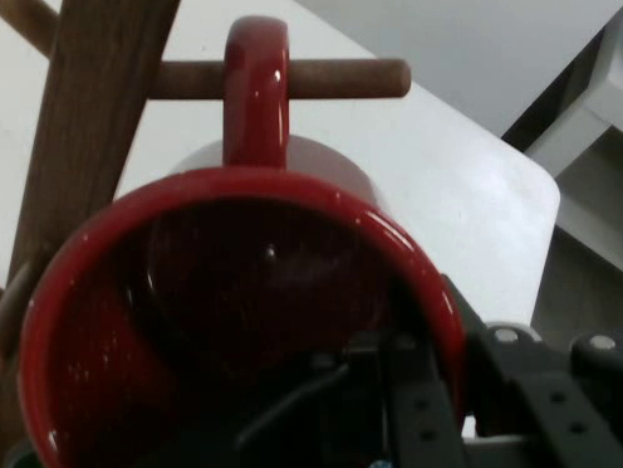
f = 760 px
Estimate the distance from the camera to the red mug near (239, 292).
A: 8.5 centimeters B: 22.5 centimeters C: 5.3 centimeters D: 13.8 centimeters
B
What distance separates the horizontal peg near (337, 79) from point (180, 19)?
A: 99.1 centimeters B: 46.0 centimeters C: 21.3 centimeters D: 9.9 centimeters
B
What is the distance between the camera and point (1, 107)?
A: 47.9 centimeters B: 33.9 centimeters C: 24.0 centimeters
A
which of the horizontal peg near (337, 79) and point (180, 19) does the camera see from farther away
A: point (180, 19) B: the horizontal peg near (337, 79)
A
